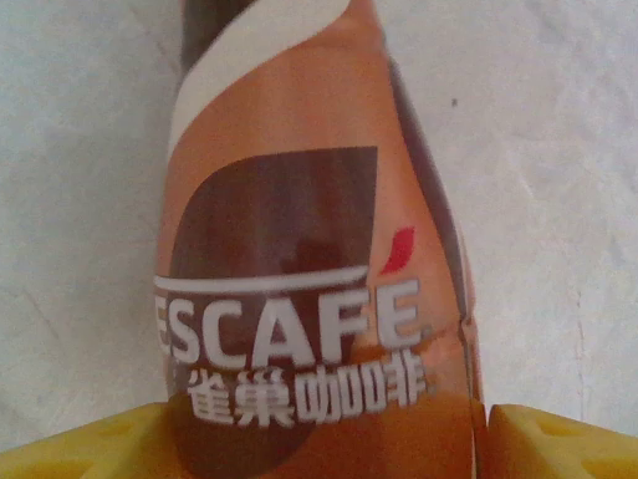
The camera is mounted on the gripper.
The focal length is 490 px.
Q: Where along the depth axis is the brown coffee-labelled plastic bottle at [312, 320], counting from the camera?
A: Roughly 0.065 m.
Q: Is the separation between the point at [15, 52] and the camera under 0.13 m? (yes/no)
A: Yes.
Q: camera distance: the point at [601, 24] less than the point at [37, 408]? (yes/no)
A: No.
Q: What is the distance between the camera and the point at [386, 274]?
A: Roughly 0.067 m.
